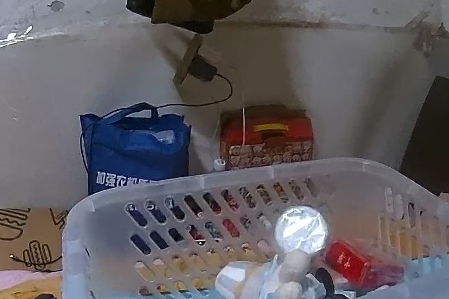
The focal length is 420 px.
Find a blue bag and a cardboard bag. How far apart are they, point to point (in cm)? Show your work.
Blue bag: pixel (124, 149), depth ≈ 95.7 cm
Cardboard bag: pixel (28, 235), depth ≈ 104.4 cm
Gap across the image ≈ 34.6 cm
Depth gap = 104.4 - 95.7 = 8.7 cm
Total distance = √(gap across the image² + depth gap²) = √(34.6² + 8.7²) = 35.7 cm
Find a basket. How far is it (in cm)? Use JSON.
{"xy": [142, 250], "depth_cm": 35.8}
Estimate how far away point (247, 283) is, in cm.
33.2
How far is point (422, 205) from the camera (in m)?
0.312
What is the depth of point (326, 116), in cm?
120.3
